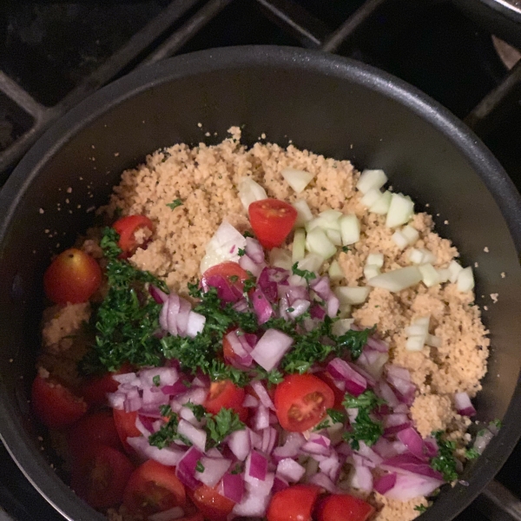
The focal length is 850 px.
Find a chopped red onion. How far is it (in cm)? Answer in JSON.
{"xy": [412, 487], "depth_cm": 34.8}
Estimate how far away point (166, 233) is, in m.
0.400
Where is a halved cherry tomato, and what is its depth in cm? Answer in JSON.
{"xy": [101, 476], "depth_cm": 35.1}
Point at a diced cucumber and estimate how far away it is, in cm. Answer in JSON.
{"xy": [397, 279], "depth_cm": 39.0}
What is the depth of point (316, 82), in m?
0.379
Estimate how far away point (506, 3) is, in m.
0.365
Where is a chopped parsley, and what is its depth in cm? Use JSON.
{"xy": [363, 419], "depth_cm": 35.4}
